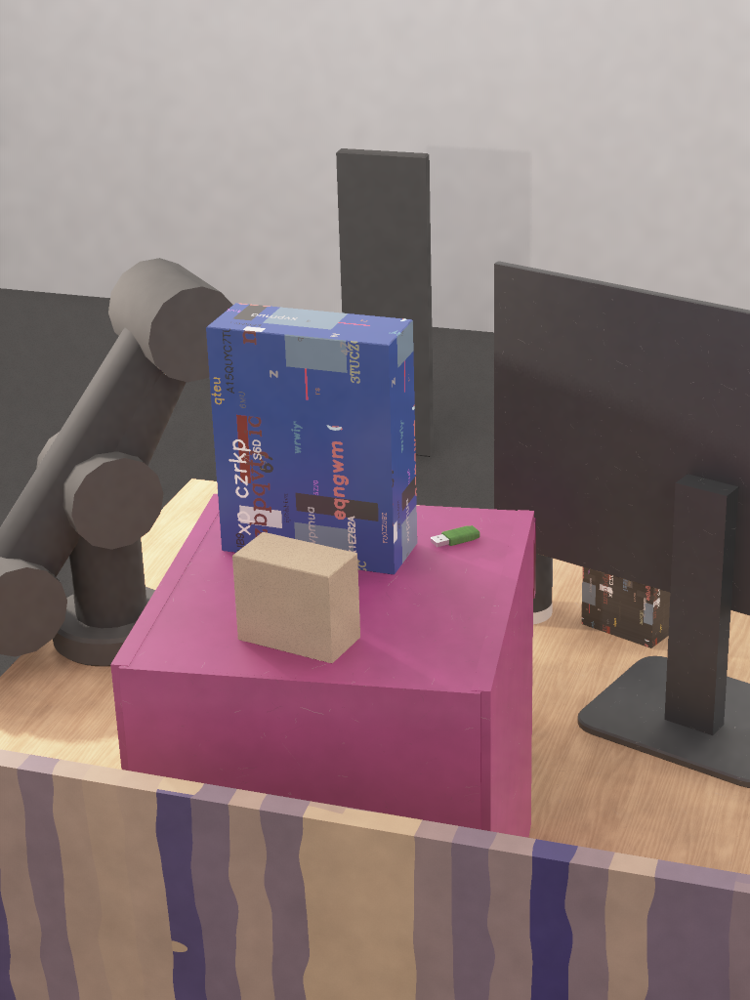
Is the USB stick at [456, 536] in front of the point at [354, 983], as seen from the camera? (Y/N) N
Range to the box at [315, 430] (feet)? Estimated at 4.9 feet.
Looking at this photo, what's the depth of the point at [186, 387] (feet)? About 16.5 feet from the camera.
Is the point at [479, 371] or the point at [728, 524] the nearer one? The point at [728, 524] sits closer.
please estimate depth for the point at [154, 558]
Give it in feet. I'd say 7.6 feet.
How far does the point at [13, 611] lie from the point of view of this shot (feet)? About 6.6 feet.
